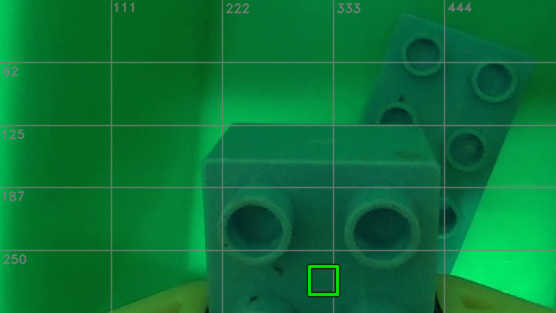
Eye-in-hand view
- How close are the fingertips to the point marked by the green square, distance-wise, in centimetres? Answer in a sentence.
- The gap is 2.2 cm.
